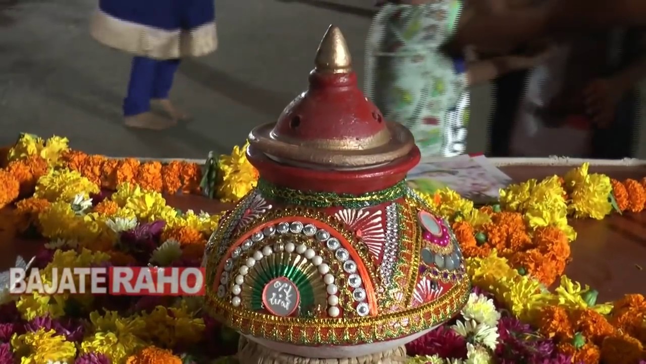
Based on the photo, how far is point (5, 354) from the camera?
76 centimetres

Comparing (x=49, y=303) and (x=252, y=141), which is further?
(x=49, y=303)

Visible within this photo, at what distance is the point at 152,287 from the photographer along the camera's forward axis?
0.87 meters

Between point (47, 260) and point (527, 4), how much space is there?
4.67 ft

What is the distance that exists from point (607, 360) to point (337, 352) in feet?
1.21

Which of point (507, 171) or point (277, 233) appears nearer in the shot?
point (277, 233)

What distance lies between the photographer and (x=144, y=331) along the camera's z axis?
0.79 m

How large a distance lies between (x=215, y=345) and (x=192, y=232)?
254mm

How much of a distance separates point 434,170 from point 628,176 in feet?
1.33

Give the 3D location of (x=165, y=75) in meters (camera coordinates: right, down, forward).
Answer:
(-0.44, -0.30, 1.87)

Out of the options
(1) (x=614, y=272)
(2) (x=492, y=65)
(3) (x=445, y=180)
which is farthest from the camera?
(2) (x=492, y=65)

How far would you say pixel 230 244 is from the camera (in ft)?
2.08

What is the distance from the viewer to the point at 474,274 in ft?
3.11

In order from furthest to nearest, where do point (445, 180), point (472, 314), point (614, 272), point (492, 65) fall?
point (492, 65) > point (445, 180) > point (614, 272) > point (472, 314)

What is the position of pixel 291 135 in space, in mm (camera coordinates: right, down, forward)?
(-28, -43, 612)

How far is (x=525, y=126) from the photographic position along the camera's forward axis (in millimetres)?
1943

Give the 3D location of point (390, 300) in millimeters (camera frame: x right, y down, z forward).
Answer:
(61, 107, 604)

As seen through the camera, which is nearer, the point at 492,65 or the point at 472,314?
the point at 472,314

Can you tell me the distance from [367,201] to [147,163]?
829mm

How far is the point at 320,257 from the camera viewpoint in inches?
23.5

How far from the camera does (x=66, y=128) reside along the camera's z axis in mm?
2041

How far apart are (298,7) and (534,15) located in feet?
2.16

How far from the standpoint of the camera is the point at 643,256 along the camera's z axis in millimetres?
1086
